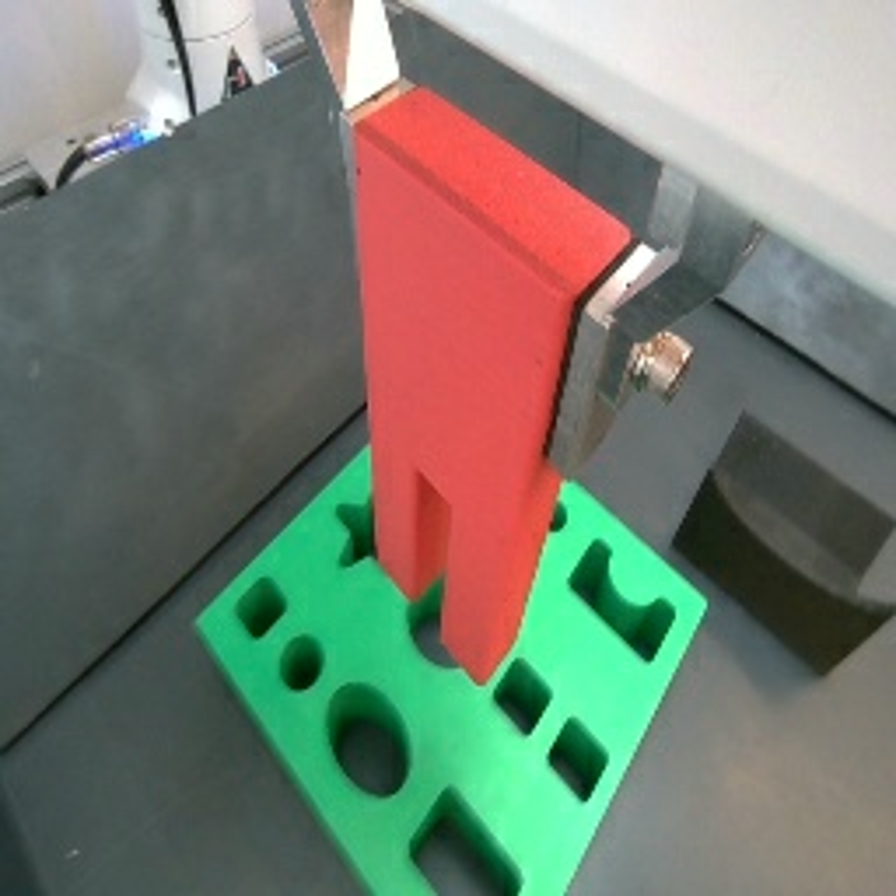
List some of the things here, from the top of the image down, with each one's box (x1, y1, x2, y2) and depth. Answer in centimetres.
- black curved block: [676, 416, 896, 672]; 42.8 cm
- green shape sorter board: [196, 452, 704, 896]; 34.9 cm

